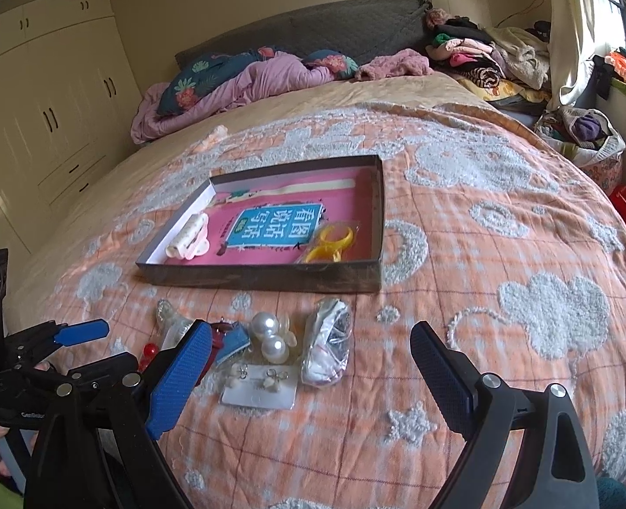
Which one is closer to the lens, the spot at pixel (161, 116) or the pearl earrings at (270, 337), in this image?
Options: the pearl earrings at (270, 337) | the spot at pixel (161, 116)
the pearl earrings at (270, 337)
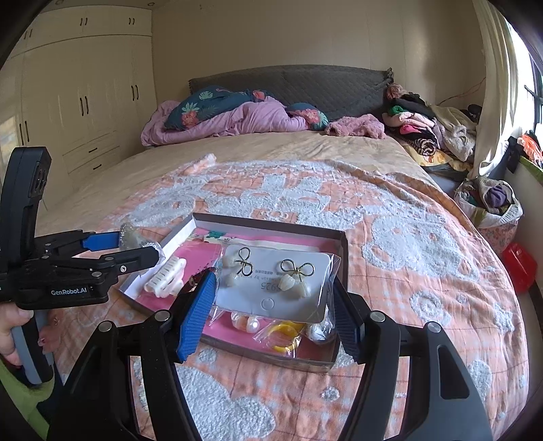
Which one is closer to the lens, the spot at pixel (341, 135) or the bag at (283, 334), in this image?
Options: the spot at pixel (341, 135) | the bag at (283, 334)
the bag at (283, 334)
